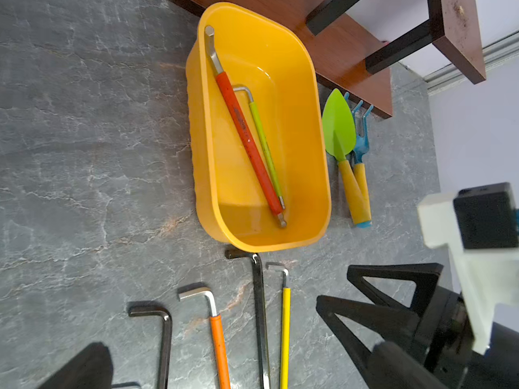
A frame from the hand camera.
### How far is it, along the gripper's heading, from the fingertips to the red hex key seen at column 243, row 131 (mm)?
about 273 mm

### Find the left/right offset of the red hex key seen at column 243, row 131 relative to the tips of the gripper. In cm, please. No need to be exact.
right 1 cm

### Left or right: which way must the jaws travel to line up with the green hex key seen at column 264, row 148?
right

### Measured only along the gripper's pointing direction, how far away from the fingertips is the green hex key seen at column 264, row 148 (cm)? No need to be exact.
about 28 cm

